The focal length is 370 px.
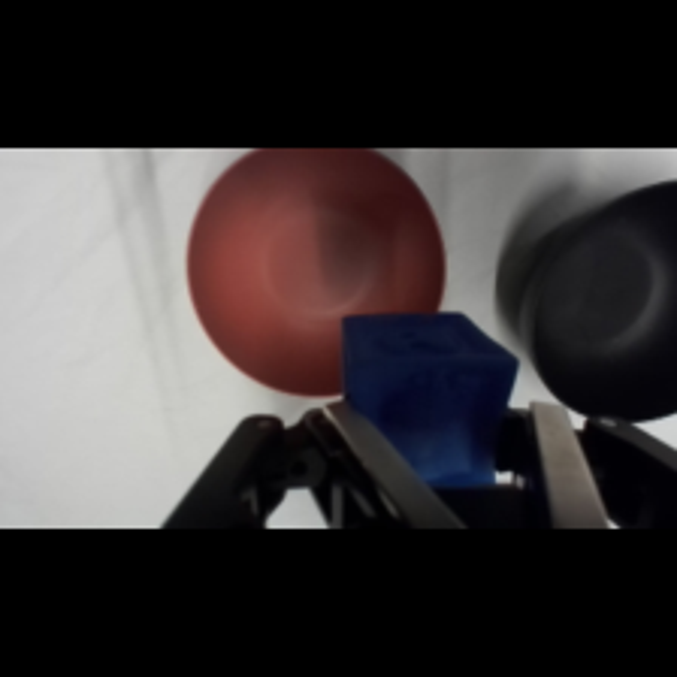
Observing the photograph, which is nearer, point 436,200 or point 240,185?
point 240,185

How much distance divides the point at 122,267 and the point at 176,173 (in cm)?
8.9

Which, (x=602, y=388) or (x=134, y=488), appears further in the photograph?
(x=134, y=488)

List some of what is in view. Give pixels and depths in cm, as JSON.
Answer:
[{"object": "black bowl", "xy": [605, 309], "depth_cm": 31.4}, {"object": "blue cube", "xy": [424, 397], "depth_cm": 11.8}]

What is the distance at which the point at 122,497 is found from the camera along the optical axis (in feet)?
1.21

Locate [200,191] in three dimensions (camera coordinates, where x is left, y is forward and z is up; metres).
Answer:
(0.107, 0.283, 0.117)

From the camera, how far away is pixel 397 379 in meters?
0.12

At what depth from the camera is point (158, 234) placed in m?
0.29

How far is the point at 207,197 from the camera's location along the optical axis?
224mm

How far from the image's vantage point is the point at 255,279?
293 millimetres

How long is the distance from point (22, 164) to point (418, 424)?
345 mm

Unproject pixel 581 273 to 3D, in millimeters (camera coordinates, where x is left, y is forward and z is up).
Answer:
(-202, 305, 58)

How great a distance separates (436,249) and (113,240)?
0.825 ft

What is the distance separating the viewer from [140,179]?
0.28 m

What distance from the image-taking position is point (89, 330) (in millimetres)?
315

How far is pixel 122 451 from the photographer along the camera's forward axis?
353mm

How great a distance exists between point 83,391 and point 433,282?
12.63 inches

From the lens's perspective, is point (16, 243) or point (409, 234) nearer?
point (409, 234)
